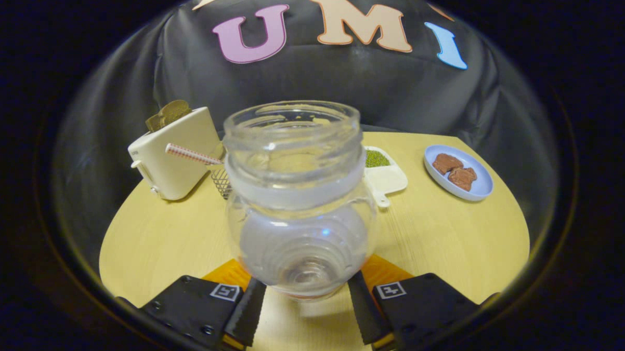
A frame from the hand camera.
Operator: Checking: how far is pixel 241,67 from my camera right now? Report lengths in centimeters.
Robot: 46.9 centimeters.
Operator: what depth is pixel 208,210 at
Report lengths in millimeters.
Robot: 275 millimeters.
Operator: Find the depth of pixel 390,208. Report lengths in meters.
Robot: 0.255 meters.
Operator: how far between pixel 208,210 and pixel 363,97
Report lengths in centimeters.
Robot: 59.6 centimeters.
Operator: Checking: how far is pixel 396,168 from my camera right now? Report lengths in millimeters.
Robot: 317 millimeters.
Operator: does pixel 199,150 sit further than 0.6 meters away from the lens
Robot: No.
